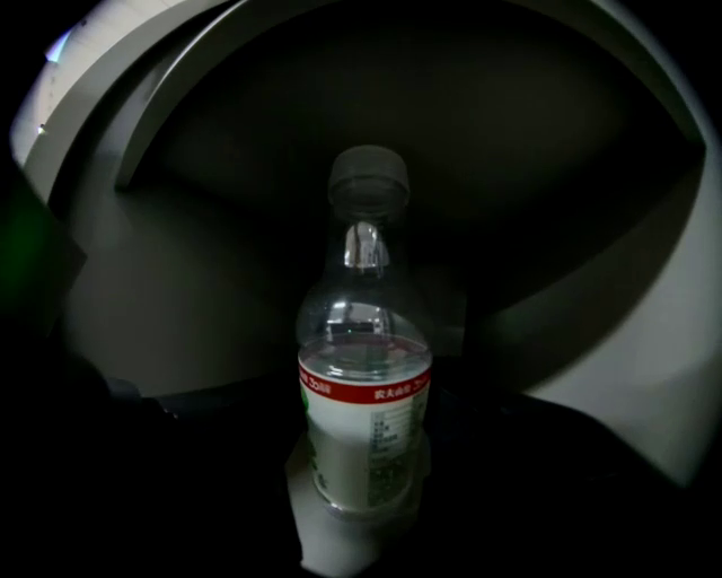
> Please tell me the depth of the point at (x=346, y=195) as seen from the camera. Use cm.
6.8 cm
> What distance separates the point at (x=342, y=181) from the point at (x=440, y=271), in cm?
29.6 cm
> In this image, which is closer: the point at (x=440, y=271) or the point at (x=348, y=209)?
the point at (x=348, y=209)
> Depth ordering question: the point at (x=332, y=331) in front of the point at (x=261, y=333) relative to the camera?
yes
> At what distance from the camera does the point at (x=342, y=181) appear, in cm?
6.8 cm
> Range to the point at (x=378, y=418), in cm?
5.1 cm
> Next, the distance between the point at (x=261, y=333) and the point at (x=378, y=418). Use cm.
16.7 cm
